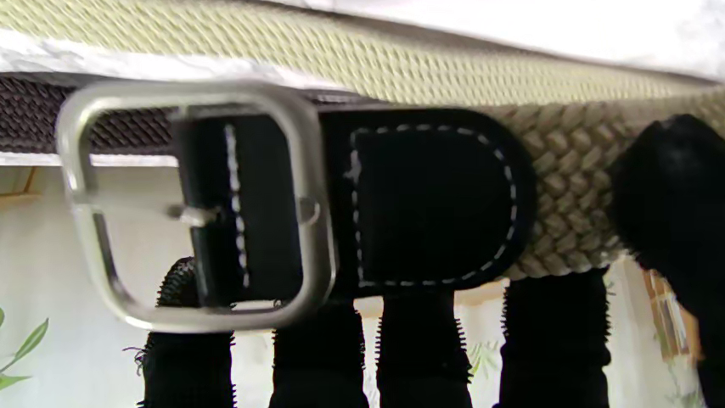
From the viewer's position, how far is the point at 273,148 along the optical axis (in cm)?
8.2

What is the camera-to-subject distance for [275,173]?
8.3 centimetres

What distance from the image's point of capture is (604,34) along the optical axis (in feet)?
0.596

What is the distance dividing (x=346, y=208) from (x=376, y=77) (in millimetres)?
111

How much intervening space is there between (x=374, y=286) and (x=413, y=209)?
0.017 m

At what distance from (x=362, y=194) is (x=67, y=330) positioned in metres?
0.511

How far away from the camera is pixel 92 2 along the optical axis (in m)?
0.150

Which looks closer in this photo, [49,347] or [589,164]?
[589,164]

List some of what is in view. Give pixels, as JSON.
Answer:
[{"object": "silver buckle", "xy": [197, 204]}]

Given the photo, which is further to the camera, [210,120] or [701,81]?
[701,81]

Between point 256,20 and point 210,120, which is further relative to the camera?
point 256,20

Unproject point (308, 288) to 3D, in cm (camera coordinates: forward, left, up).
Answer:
(8.7, 1.0, -1.6)

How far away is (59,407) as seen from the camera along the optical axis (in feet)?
1.536

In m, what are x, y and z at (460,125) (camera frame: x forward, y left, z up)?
(0.079, -0.017, 0.014)

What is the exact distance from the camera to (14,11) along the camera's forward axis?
15.3 cm

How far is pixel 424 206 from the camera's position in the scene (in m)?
0.082

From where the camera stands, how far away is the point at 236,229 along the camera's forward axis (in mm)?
87
